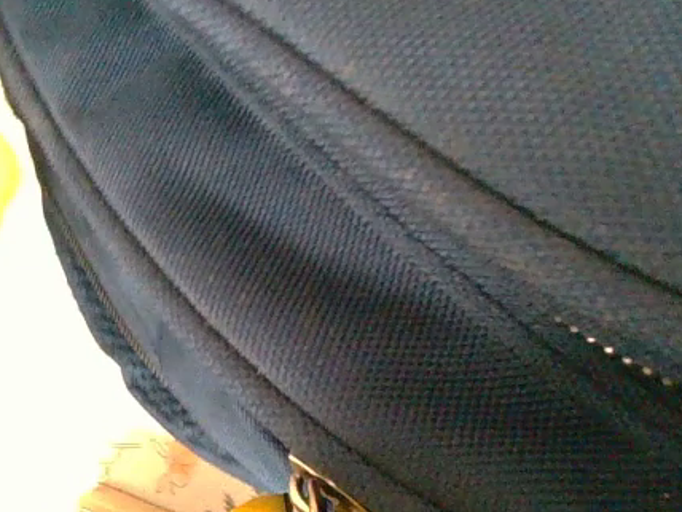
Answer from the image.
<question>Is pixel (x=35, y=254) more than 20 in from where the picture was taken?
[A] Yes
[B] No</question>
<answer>B</answer>
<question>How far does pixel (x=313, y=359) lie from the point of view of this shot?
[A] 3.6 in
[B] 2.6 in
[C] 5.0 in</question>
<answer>B</answer>
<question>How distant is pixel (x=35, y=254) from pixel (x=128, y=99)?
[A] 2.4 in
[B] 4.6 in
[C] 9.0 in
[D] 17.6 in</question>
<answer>C</answer>
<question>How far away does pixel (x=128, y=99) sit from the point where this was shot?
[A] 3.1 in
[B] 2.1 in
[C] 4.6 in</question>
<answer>A</answer>
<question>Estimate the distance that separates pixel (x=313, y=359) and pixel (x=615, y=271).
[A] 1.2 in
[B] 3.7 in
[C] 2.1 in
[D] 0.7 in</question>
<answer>A</answer>
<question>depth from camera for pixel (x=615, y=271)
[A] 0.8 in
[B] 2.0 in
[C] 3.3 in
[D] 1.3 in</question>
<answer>B</answer>
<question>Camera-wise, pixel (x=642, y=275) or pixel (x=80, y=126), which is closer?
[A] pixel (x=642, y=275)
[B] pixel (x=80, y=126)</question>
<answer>A</answer>
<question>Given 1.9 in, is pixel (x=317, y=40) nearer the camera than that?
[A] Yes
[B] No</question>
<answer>B</answer>
